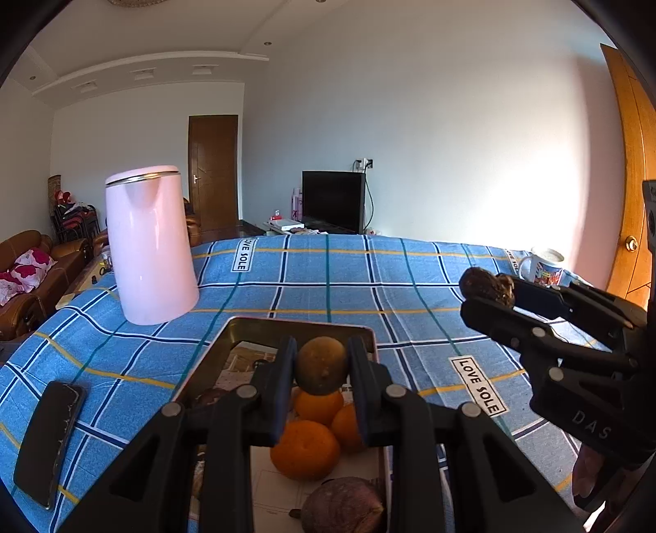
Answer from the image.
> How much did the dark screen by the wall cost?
Can't tell from the photo.
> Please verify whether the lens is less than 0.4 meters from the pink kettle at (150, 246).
Yes
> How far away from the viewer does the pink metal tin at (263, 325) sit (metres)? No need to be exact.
Approx. 0.25 meters
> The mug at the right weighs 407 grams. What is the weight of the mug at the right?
407 grams.
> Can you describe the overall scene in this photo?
A black two-jawed gripper reaches over a tray of round produce on a surface covered with a patterned cloth, with a second dark robotic arm on the right. Behind it is a room with pale walls, wooden doors, a screen and a brown sofa.
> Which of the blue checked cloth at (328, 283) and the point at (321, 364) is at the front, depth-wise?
The point at (321, 364)
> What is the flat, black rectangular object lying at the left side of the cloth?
It looks like a smartphone.
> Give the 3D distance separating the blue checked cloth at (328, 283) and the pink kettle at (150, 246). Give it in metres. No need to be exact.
Approx. 0.28 meters
